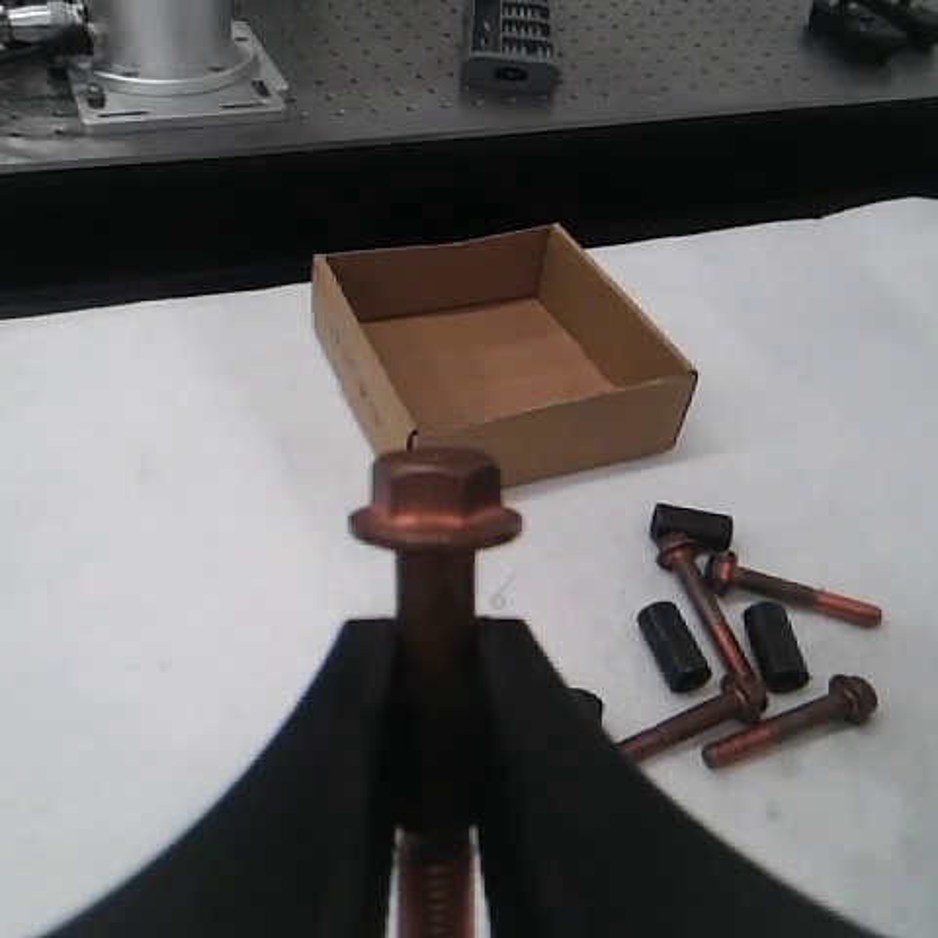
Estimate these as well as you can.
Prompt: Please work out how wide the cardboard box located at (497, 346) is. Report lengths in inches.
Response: 6.4 in.

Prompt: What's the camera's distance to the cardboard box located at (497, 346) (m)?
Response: 0.535 m.

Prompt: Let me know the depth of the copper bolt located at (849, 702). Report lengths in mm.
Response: 372 mm.

